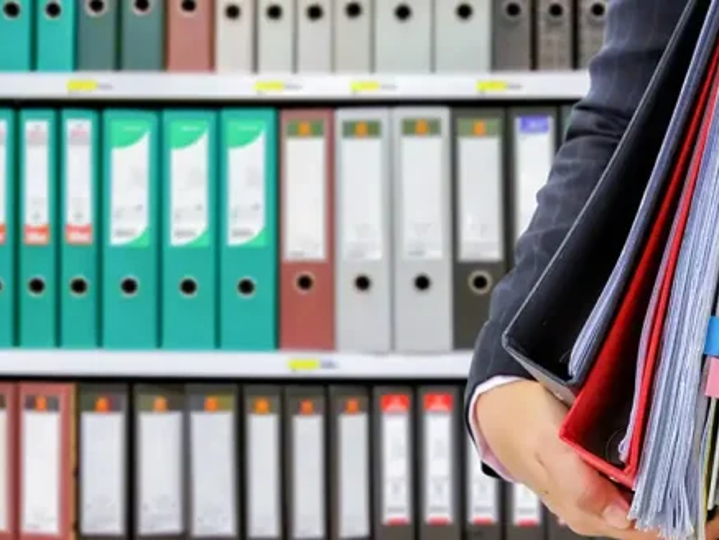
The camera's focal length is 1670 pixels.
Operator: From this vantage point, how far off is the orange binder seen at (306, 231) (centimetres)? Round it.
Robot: 221 cm
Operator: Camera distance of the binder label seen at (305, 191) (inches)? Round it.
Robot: 87 in
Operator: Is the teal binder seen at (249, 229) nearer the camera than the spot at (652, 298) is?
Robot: No
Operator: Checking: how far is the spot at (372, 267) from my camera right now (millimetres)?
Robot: 2212 mm
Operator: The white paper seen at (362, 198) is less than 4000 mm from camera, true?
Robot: Yes
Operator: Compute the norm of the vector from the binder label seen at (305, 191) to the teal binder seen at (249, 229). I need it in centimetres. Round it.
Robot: 9 cm
